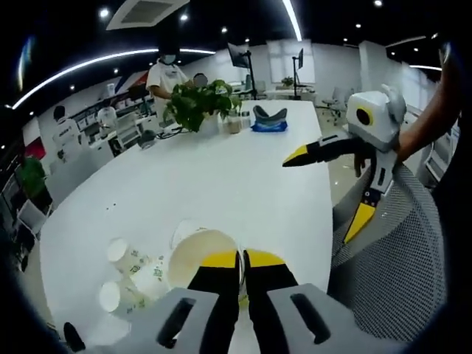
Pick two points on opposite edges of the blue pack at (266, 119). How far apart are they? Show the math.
True size ≈ 15.7 cm
Edge pixels: (254, 118), (286, 121)
Size in pixels = √((286 − 254)² + (121 − 118)²) = 32 px
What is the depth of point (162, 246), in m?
0.27
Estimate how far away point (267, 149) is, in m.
0.57
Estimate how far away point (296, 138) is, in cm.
63.0
